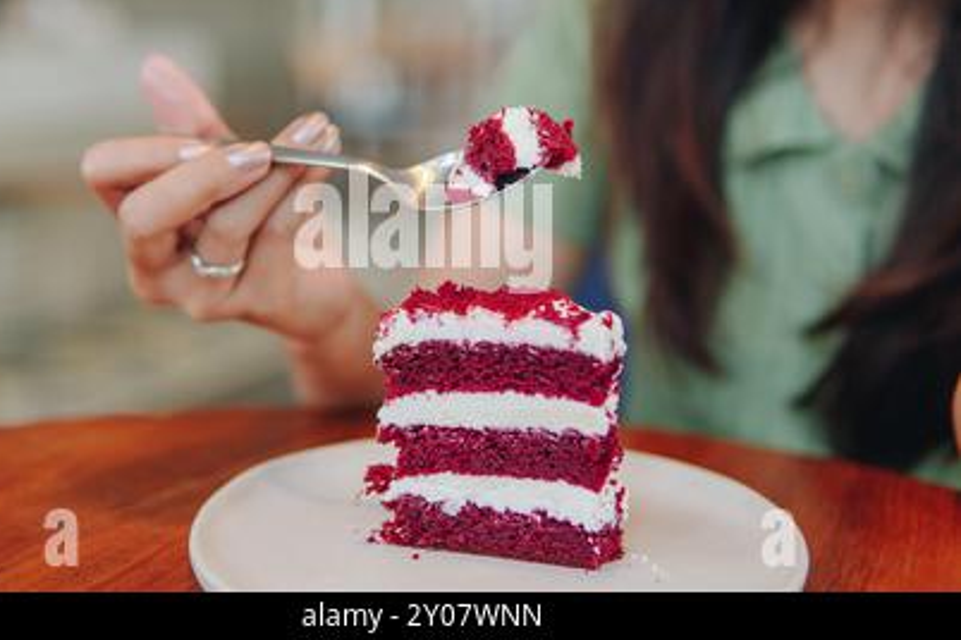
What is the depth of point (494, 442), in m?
0.703
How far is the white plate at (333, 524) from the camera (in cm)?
66.6
